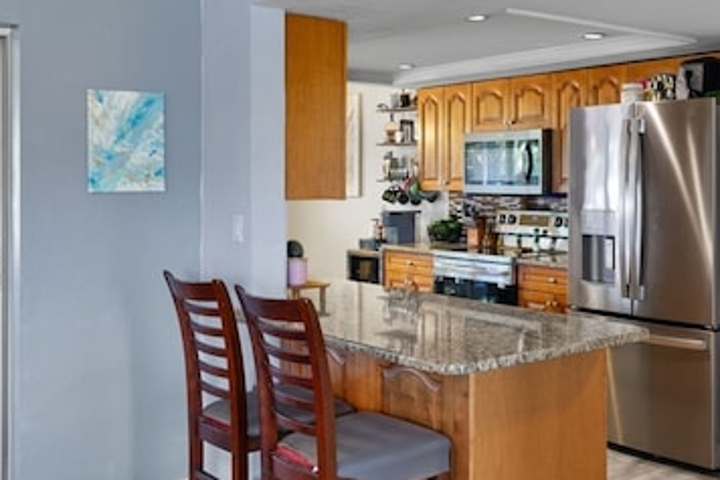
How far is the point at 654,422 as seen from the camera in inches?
173

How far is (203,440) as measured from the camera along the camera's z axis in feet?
11.0

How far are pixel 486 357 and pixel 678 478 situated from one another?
6.75ft

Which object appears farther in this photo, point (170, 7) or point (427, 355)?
point (170, 7)

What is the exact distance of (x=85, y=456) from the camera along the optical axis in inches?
149

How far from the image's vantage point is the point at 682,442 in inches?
168

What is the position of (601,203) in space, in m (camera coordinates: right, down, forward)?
(1.26, -0.19, 4.55)

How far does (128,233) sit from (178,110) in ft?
1.81

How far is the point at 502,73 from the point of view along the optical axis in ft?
18.8

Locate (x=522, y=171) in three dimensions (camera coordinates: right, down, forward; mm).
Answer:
(1042, -439, 5645)

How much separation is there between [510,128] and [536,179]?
0.42 metres

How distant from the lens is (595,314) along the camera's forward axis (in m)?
4.63

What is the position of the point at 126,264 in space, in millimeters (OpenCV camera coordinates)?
(-930, 94, 3770)

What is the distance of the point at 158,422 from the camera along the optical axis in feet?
12.8

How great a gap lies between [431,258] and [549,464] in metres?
3.42

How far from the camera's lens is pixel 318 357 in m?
2.54

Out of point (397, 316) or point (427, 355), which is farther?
point (397, 316)

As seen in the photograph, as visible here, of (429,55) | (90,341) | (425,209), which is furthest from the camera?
(425,209)

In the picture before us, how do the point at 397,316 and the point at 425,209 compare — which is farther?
the point at 425,209

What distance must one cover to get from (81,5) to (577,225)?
8.59 ft

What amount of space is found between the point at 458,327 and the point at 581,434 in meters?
0.56

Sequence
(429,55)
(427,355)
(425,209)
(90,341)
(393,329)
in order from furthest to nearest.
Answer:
(425,209)
(429,55)
(90,341)
(393,329)
(427,355)

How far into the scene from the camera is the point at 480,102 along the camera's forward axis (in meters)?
6.02
